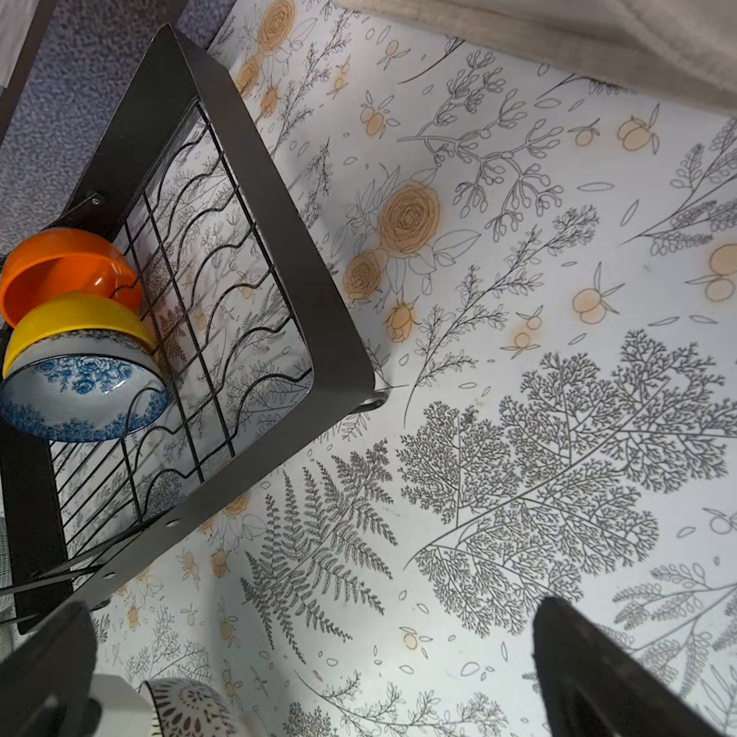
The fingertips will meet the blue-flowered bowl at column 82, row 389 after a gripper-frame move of 20.6 centimetres left, 10.1 centimetres down and 28.2 centimetres forward.
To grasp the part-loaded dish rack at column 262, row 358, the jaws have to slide left.
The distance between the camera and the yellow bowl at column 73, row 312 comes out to 32.8 centimetres.
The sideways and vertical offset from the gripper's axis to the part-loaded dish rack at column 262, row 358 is 3.7 centimetres left and 5.0 centimetres down.
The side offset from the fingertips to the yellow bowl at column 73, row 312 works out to 17.8 centimetres left.
